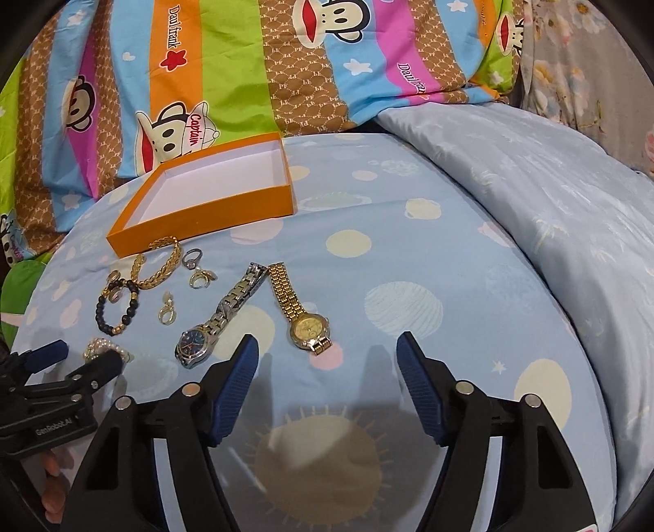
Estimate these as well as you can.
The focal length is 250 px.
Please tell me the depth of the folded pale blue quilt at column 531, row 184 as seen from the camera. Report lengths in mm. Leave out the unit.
204

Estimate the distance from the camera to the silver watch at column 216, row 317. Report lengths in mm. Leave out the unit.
155

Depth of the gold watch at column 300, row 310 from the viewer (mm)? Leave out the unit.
156

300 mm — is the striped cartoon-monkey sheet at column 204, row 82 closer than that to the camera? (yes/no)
No

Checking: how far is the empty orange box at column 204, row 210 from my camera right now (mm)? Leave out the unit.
210

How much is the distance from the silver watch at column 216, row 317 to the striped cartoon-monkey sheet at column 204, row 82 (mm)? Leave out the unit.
545

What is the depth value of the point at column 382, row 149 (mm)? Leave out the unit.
340

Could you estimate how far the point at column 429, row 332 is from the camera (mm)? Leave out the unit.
140

